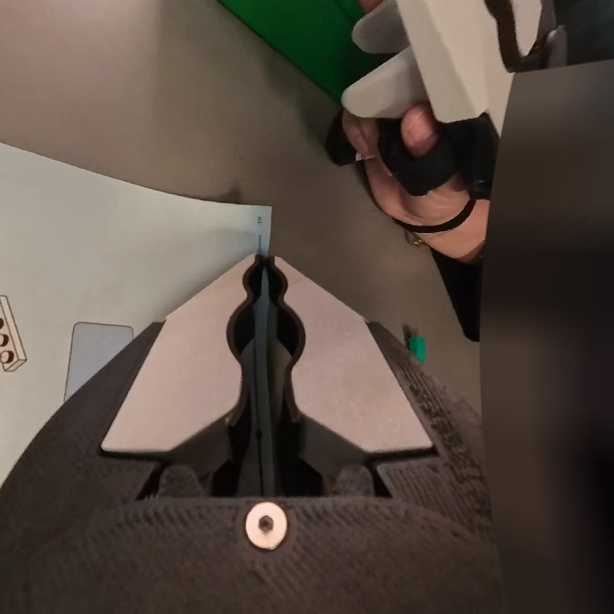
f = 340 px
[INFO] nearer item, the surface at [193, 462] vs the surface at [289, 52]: The surface at [193, 462].
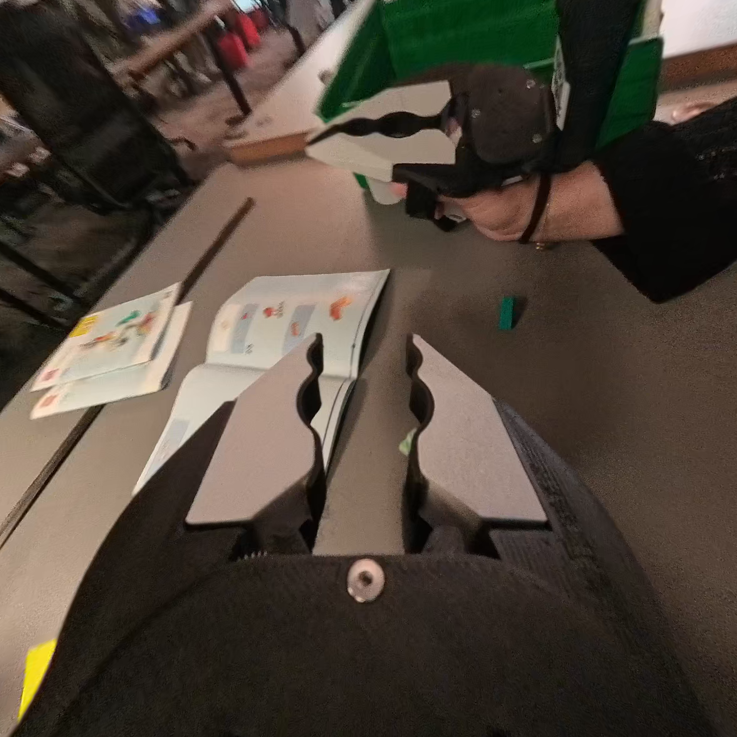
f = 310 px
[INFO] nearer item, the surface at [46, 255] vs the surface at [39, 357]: The surface at [39, 357].
